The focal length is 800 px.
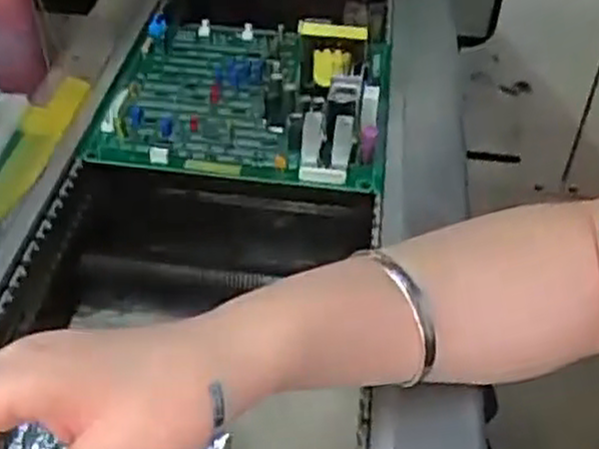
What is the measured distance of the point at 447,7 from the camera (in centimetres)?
65.7

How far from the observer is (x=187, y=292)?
0.53 meters

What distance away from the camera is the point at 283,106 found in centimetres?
52.6

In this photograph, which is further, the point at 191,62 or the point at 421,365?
the point at 191,62

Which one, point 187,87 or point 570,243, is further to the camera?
point 187,87

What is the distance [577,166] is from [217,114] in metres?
0.44

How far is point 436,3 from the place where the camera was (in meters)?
0.65

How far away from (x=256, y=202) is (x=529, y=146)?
13.26 inches

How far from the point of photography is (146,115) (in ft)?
1.70

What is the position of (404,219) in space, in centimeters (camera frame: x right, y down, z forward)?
(10.4, -0.5, 80.9)

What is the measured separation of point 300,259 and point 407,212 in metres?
0.25

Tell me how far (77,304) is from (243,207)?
13.5 centimetres

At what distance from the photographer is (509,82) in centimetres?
74.5

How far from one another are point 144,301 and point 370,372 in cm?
24.8

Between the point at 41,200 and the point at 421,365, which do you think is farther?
the point at 41,200

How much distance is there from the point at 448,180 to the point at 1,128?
458 millimetres

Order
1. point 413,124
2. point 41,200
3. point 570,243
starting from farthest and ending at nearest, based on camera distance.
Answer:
point 413,124 → point 41,200 → point 570,243

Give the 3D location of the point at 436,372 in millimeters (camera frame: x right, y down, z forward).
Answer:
(57, 61, 338)

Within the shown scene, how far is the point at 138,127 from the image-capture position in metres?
0.51

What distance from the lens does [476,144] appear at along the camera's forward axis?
77.5 cm

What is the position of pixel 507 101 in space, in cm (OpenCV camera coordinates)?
(19.2, -11.4, 75.4)

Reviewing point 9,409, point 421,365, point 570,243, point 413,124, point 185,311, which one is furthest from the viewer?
point 413,124

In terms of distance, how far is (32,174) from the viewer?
0.46m
